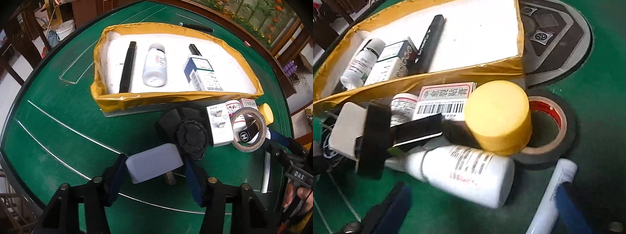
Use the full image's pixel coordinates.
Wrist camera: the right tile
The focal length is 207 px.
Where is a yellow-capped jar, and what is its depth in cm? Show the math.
Location: (498, 116)
Edges: (464, 120), (531, 116)
Apparent span = √((531 − 464)² + (120 − 116)²) = 67 px
Physical span ≈ 4.0 cm
Depth = focal length × physical span / apparent span = 207 × 4.0 / 67 = 12.4 cm
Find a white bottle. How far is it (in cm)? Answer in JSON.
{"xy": [471, 173], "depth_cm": 12.0}
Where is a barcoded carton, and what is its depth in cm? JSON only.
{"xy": [444, 103], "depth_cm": 14.7}
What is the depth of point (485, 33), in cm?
22.4
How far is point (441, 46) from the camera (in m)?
0.232
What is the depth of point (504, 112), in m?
0.117
